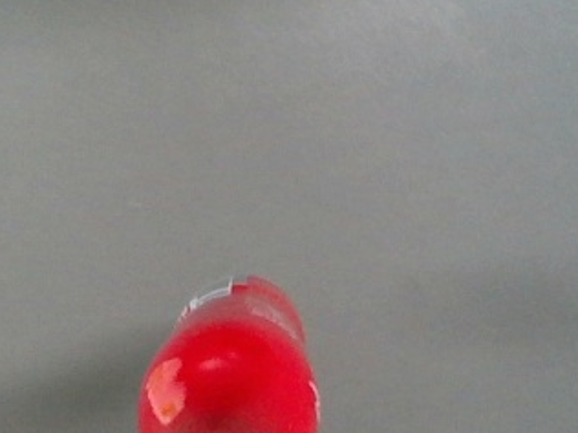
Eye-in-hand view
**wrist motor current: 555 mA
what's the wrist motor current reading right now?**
the wrist motor current is 555 mA.

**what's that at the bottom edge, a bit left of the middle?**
it's a shiny red thing with a rounded end, and it looks like a bottle.

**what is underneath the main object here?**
a plain grey surface

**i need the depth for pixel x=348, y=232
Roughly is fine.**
50 cm or so.

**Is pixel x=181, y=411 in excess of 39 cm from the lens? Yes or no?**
No.

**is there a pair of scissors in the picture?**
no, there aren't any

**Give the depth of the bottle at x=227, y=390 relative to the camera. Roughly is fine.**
I'd estimate 17 cm.

